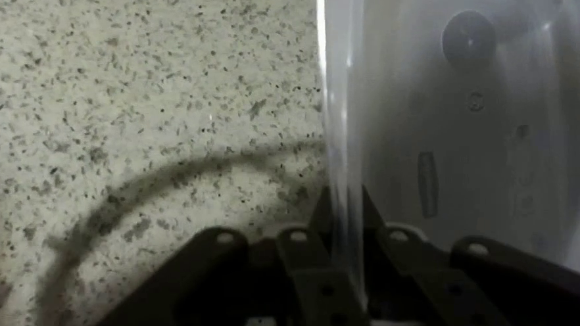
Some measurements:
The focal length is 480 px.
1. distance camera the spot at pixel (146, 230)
About 259 mm
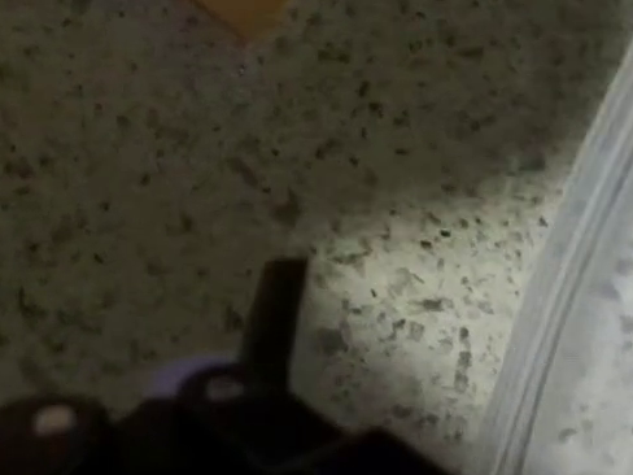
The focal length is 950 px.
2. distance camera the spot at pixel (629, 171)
About 250 mm
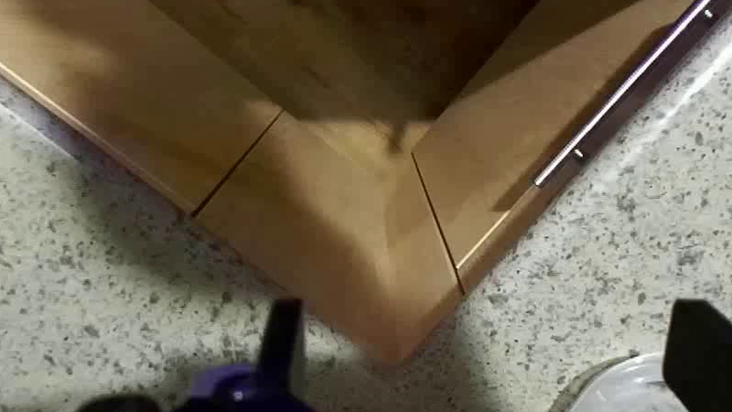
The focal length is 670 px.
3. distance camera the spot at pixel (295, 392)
About 138 mm
